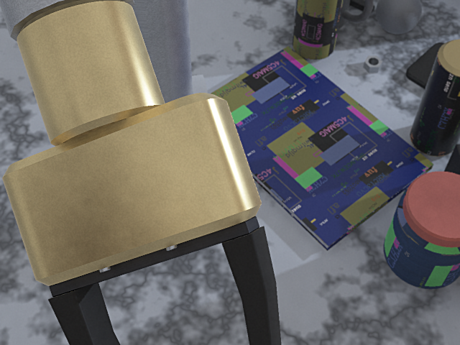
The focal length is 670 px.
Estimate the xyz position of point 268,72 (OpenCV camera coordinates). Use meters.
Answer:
(0.046, -0.120, 0.813)

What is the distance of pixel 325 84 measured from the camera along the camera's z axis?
2.631 feet

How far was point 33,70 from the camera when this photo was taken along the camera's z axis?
30.4 cm

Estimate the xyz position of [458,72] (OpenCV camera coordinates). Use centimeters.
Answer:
(21.9, -9.6, 64.6)

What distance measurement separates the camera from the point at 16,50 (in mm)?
847

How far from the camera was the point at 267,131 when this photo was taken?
76.0 centimetres

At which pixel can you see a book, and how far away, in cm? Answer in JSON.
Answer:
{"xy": [317, 146], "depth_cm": 74.8}

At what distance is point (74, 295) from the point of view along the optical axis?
316 mm

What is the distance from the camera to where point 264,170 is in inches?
28.72

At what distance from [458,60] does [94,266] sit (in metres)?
0.474

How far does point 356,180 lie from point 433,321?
16.6 cm

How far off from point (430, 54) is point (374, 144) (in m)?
0.166

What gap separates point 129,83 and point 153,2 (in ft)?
0.514

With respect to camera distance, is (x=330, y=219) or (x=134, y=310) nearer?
(x=134, y=310)

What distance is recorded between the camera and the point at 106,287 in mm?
661

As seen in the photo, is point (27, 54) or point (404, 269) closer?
point (27, 54)

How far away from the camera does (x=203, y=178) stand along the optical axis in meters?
0.286

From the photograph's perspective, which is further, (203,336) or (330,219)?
(330,219)
